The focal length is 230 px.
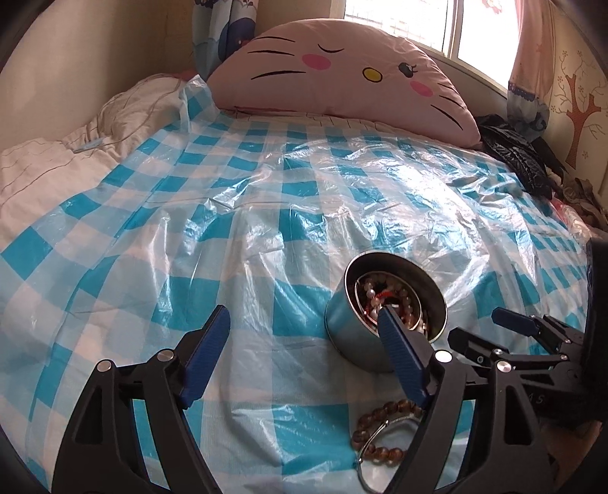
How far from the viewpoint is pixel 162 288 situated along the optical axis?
186 mm

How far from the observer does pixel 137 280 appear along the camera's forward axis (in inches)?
6.92

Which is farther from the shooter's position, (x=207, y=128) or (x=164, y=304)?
(x=207, y=128)

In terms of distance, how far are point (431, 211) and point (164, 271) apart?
39.3cm

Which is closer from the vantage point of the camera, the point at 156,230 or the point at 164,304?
the point at 164,304

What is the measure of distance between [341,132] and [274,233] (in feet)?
1.774

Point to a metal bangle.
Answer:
(364, 467)

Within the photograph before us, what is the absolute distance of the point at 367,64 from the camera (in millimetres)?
604

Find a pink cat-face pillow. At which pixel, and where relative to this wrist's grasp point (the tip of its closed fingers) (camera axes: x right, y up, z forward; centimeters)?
(341, 75), offset (13.4, 61.3, 49.6)

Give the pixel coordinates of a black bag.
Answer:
(520,159)

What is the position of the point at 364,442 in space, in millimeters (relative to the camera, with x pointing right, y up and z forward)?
(43, -134, 114)

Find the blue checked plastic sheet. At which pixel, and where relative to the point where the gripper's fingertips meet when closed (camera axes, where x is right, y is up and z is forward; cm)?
(236,243), offset (-6.9, 3.9, 11.0)

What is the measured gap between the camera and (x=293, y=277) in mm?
220

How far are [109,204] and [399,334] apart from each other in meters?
0.347

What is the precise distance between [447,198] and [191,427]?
0.488 meters

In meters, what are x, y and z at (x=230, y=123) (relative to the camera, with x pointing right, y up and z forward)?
(-0.213, 0.372, 0.610)

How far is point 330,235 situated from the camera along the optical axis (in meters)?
0.270

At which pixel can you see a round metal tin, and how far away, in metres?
[353,334], 0.156 metres

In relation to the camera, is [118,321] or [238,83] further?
[238,83]

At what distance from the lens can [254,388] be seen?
0.137 metres

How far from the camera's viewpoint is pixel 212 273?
21.4cm

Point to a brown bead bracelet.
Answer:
(376,418)

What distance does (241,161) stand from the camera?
0.433m
